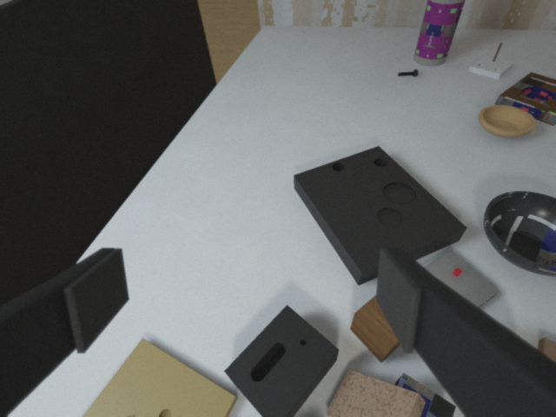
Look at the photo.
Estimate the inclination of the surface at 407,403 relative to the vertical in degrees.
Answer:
45
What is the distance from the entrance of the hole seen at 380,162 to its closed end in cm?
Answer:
1
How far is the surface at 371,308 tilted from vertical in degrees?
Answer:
90
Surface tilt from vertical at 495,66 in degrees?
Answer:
88
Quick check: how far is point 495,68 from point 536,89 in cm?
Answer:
10
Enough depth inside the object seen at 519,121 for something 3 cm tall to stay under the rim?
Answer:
no
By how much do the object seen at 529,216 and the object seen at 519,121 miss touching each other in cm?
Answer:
15
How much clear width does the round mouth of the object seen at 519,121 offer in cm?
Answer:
7
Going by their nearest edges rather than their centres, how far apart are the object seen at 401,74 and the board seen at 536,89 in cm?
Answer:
16
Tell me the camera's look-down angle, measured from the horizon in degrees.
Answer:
48
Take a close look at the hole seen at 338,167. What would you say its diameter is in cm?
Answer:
2
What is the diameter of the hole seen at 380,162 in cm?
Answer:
2
